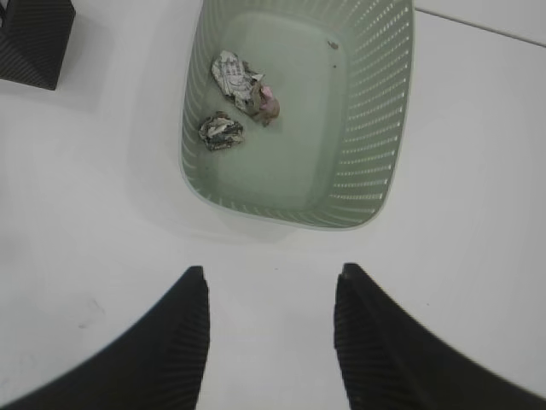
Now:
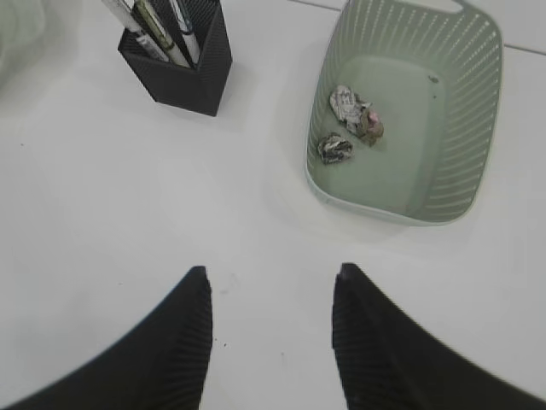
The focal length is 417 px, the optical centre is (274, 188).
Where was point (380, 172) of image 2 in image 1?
[277, 159]
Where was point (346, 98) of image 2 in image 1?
[233, 67]
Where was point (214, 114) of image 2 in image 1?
[52, 87]
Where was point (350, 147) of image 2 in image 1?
[240, 129]
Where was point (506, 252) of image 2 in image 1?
[411, 241]
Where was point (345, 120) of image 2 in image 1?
[232, 94]
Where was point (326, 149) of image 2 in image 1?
[210, 134]
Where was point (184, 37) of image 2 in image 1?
out of view
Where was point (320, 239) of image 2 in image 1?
[208, 245]
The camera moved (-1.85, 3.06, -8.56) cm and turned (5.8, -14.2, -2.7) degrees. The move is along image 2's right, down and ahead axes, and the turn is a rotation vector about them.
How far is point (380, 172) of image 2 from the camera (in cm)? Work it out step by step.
In image 1: (277, 159)
Lens distortion: small
Corrected for the turn = (277, 159) rotated by (-5.8, 14.2, 2.7) degrees = (383, 204)
Parallax in y = 204 - 172 = 32 px
Pixels from centre = 204 - 188 = 16 px
Depth = (focal length * move down - pixels from centre * move ahead) / parallax = (417 * 3.06 - 16 * (-8.56)) / 32 = (1276.02 - (-136.96)) / 32 = 1412.98 / 32 = 44.2 cm
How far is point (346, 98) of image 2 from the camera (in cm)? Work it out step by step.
In image 1: (233, 67)
Lens distortion: small
Corrected for the turn = (233, 67) rotated by (-5.8, 14.2, 2.7) degrees = (341, 112)
Parallax in y = 112 - 98 = 14 px
Pixels from centre = 112 - 188 = -76 px
Depth = (focal length * move down - pixels from centre * move ahead) / parallax = (417 * 3.06 - (-76) * (-8.56)) / 14 = (1276.02 - 650.56) / 14 = 625.46 / 14 = 44.7 cm
